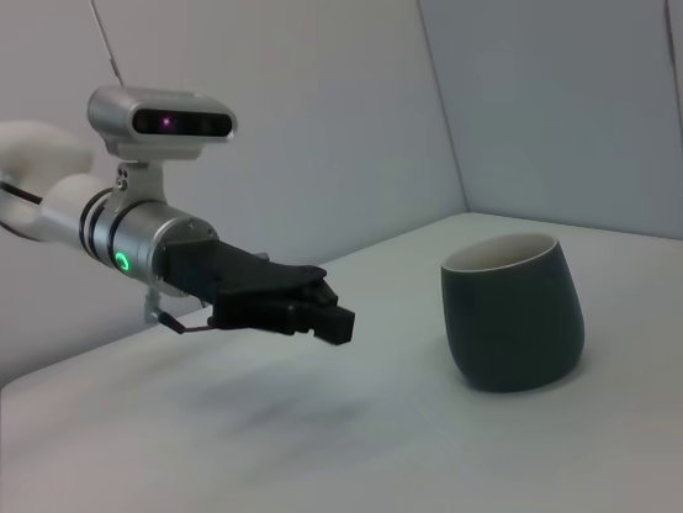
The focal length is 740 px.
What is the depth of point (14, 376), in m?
0.808
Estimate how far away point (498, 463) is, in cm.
42.2
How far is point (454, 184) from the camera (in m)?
1.004
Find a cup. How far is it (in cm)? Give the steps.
Position in the image: (513, 316)
Endpoints: (446, 326), (578, 300)
Size in the image = √((578 - 446)² + (326 - 300)²) = 135 px
Actual size ≈ 9.0 cm
Depth = focal length × actual size / size in the image = 740 × 9.0 / 135 = 49.3 cm
